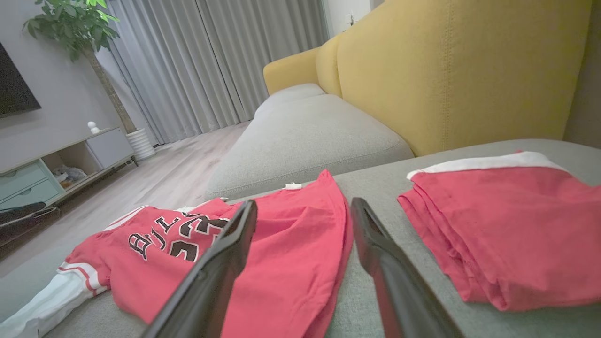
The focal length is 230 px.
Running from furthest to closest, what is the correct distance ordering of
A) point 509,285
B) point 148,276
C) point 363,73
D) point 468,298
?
1. point 363,73
2. point 148,276
3. point 468,298
4. point 509,285

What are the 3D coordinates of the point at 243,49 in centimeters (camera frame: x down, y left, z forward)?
(-192.6, 80.2, 318.7)

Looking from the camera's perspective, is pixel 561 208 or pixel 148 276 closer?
pixel 561 208

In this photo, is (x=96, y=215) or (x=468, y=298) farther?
(x=96, y=215)

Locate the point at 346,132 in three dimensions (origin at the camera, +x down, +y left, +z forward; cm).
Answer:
(-15.5, -12.6, 64.7)

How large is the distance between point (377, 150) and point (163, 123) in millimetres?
3901

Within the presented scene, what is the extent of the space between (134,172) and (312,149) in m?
2.639

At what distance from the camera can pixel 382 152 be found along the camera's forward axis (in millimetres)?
566

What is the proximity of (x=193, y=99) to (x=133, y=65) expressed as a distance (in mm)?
886

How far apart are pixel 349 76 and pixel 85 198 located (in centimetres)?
258.1

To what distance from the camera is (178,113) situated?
3.520 meters

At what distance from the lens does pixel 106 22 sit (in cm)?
251.3

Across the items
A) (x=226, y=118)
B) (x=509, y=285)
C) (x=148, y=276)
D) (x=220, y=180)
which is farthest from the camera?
(x=226, y=118)

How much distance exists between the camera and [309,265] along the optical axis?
214mm

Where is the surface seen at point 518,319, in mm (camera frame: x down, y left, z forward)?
(87, -144, 147)

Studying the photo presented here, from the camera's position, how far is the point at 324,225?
251 millimetres

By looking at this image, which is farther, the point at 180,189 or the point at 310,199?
the point at 180,189

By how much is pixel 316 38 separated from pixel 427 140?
3281 millimetres

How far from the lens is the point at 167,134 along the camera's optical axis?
11.931 ft

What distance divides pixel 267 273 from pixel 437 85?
0.496m

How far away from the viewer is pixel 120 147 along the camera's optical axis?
2.533 meters

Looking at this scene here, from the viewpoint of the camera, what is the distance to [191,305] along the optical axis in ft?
0.205

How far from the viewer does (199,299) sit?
0.212ft
